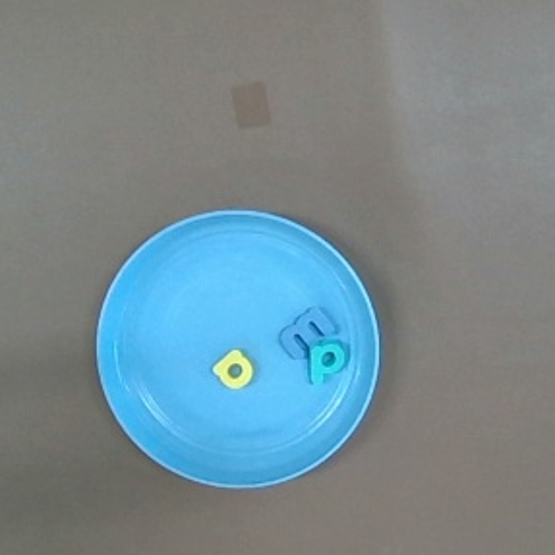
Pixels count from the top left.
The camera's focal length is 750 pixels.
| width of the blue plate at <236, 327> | 19.7 cm |
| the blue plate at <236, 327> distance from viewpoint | 54.3 cm |
